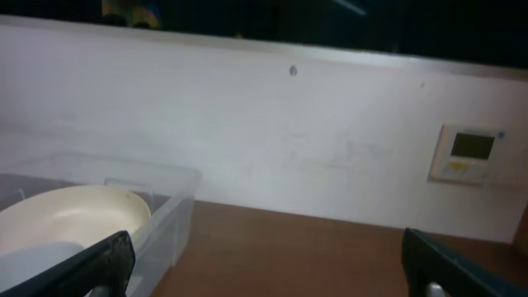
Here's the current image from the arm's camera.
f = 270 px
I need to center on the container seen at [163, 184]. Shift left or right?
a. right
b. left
b. left
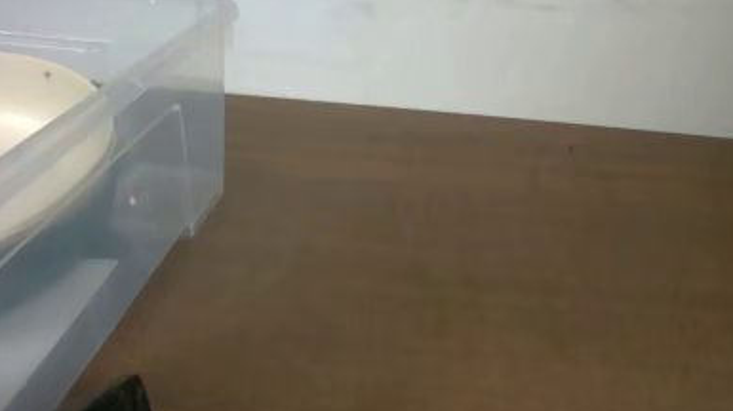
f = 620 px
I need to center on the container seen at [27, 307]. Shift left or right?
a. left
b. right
a. left
